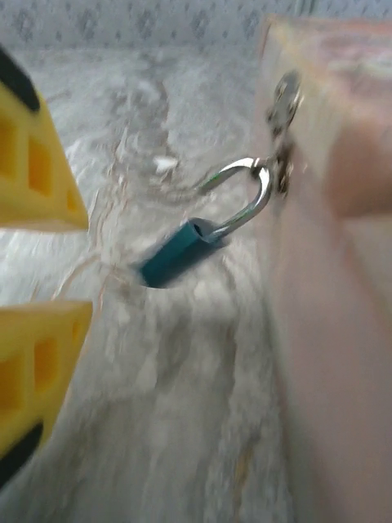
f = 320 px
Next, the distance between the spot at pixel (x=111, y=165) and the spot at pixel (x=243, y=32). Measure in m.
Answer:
Around 0.673 m.
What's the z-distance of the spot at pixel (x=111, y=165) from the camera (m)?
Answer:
Around 0.228 m.
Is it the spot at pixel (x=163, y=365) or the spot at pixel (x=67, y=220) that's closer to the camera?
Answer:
The spot at pixel (x=67, y=220).
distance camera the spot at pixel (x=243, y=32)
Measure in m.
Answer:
Around 0.706 m.
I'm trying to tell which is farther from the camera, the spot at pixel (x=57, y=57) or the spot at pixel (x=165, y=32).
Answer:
The spot at pixel (x=165, y=32).
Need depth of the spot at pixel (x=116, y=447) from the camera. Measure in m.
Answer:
Around 0.091 m.
